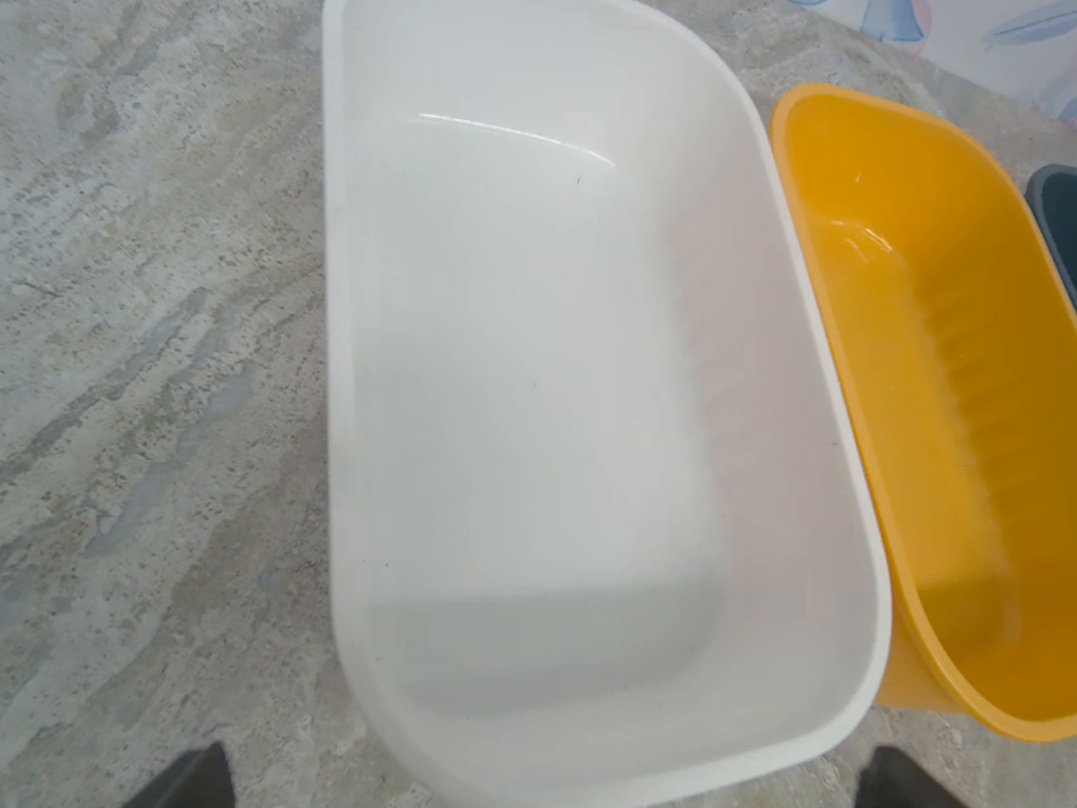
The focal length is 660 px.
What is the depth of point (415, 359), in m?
0.231
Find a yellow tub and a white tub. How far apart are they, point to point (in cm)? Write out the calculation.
Yellow tub: pixel (1041, 585), depth ≈ 30.0 cm
White tub: pixel (612, 569), depth ≈ 23.2 cm
Offset in the image plane ≈ 20.5 cm
Depth offset = 30.0 - 23.2 = 6.8 cm
Distance = √(offset in the image plane² + depth offset²) = √(20.5² + 6.8²) = 21.6 cm
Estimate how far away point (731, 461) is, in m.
0.253
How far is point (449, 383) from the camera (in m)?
0.233
